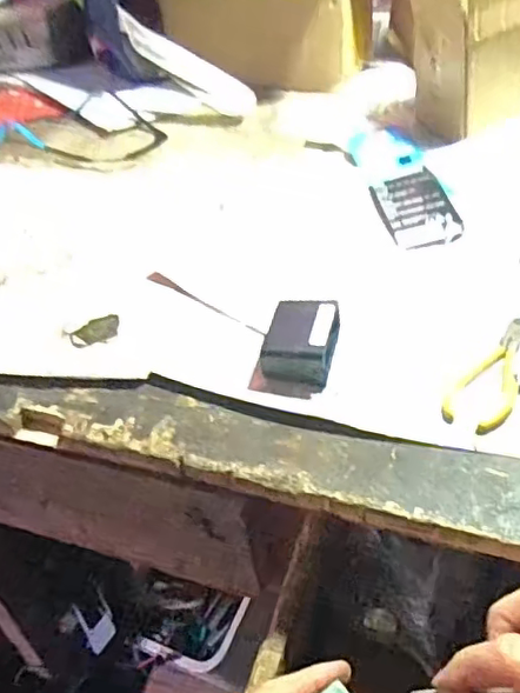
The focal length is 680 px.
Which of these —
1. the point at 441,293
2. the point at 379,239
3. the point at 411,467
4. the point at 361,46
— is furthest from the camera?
the point at 361,46

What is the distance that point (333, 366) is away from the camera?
43.1cm

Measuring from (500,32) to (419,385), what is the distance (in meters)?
0.311

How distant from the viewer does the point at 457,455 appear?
0.370 metres

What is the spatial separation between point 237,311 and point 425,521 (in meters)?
0.206

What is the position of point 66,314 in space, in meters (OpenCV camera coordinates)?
(-0.139, -0.023, 0.497)

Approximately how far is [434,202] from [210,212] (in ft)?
0.620

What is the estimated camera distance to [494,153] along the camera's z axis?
1.882ft

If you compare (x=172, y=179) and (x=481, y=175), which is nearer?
(x=481, y=175)

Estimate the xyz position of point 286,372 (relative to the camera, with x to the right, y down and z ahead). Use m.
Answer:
(0.016, 0.016, 0.416)

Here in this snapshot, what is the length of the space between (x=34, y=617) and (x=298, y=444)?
74.4cm

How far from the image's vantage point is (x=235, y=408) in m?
0.417

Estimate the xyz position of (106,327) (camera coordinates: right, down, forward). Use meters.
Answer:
(-0.108, -0.013, 0.486)

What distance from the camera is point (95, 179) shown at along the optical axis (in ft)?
2.154

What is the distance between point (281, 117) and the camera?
692 millimetres

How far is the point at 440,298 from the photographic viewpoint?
0.468 m

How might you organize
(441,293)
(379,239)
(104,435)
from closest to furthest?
(104,435), (441,293), (379,239)

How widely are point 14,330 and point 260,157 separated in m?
0.285

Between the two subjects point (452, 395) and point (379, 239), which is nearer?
point (452, 395)

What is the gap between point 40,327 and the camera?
48.6cm

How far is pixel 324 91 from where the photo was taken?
2.385ft

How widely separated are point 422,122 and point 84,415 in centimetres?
41.9
